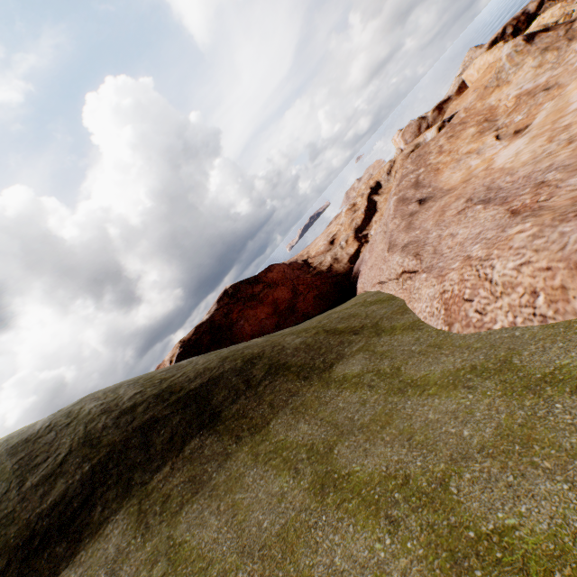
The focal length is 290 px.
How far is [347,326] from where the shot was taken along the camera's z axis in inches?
548

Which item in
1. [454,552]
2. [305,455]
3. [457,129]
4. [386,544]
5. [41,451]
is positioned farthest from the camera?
[457,129]

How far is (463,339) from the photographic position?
8.08 meters

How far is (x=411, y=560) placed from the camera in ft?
12.4

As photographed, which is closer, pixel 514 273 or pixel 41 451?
pixel 514 273

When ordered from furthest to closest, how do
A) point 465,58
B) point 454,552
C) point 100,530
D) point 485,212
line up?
1. point 465,58
2. point 485,212
3. point 100,530
4. point 454,552

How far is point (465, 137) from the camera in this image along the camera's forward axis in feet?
77.9

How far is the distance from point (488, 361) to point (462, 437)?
7.59 feet

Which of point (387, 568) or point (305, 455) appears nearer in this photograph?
point (387, 568)

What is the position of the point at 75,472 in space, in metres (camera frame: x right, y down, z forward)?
(-7.64, 6.61, 10.34)

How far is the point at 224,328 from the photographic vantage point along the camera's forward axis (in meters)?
25.3

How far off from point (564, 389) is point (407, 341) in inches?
214

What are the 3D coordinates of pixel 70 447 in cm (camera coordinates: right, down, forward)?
(-866, 633, 1147)

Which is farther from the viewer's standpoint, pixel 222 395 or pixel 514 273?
pixel 222 395

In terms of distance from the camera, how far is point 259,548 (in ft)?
18.1

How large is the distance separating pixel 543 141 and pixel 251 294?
23.1m

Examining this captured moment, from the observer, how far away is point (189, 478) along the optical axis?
340 inches

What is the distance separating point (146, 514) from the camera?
8133mm

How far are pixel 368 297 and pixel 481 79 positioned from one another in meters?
47.9

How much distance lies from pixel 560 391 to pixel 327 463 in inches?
182

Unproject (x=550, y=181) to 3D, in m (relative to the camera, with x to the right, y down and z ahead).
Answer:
(8.31, -3.39, 9.15)

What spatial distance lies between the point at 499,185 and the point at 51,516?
2033cm

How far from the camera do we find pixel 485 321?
790 cm
